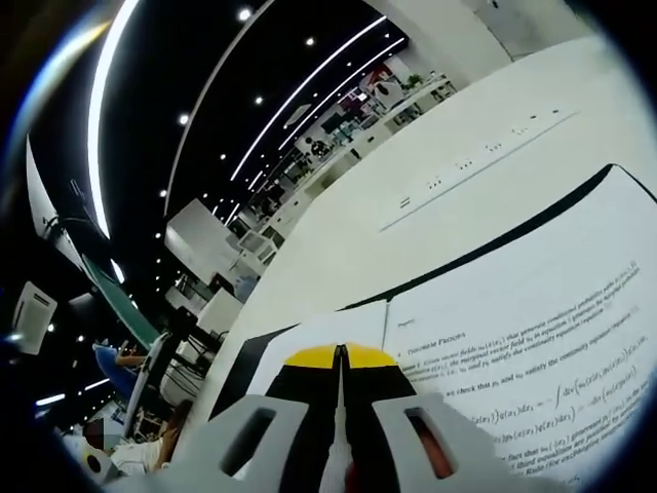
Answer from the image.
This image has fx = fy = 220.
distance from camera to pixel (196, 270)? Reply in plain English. I'd say 3.952 m.
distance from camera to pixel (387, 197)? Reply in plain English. I'd say 0.329 m.
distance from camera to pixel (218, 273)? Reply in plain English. I'd say 3.764 m.
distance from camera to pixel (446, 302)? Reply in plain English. I'd say 0.115 m.
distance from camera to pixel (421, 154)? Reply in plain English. I'd say 0.353 m.
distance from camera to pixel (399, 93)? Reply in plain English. I'd say 3.184 m.
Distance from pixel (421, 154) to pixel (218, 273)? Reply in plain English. 4.254 m or so.
